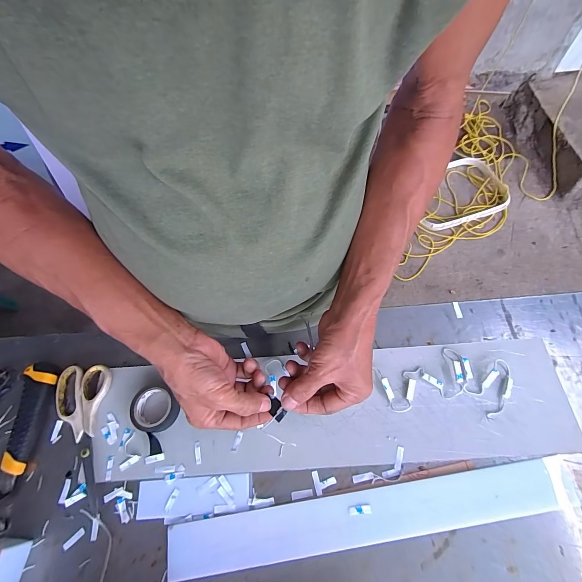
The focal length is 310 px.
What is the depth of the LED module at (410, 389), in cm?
40.5
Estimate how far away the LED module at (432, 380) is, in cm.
40.8
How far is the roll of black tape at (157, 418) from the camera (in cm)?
40.6
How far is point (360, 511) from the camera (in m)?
0.353
